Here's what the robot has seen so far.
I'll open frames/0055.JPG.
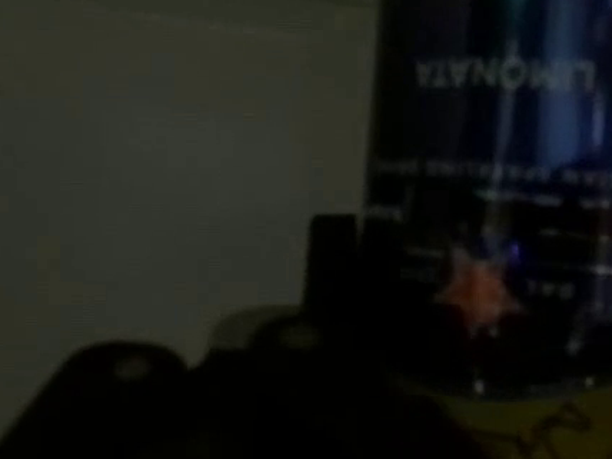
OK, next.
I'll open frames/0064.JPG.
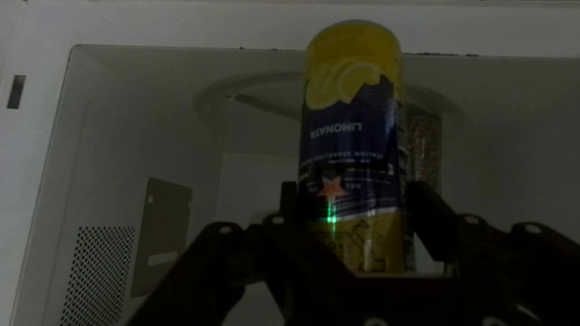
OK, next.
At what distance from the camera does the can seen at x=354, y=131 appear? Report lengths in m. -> 0.149
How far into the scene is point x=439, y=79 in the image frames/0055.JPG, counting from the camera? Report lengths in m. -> 0.147
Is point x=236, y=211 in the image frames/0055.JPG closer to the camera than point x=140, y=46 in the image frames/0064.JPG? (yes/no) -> no
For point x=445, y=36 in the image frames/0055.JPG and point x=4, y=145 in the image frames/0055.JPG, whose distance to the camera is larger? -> point x=4, y=145 in the image frames/0055.JPG
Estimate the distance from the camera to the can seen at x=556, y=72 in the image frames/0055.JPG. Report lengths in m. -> 0.140
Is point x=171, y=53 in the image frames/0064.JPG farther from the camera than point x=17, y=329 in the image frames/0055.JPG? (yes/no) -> no
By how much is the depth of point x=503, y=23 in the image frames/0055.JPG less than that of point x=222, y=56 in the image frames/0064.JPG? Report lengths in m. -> 0.086
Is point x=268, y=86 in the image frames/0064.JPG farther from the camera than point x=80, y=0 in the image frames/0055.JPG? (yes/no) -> no
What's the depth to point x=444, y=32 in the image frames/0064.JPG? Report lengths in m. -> 0.201
